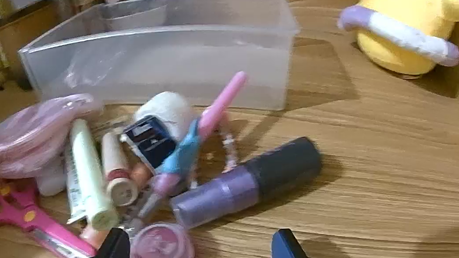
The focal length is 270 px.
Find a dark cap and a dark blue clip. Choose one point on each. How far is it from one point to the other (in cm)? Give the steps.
Dark cap: at (290, 168), depth ≈ 14.3 cm
Dark blue clip: at (147, 141), depth ≈ 16.4 cm
Gap in the image plane ≈ 8.3 cm
Depth gap = 16.4 - 14.3 = 2.1 cm
Distance = √(gap in the image plane² + depth gap²) = √(8.3² + 2.1²) = 8.6 cm
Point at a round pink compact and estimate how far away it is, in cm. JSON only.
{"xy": [163, 254], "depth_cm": 12.5}
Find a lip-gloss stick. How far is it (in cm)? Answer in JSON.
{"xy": [116, 170], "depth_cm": 14.1}
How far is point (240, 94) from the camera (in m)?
0.215
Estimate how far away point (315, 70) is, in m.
0.271
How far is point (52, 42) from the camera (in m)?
0.249
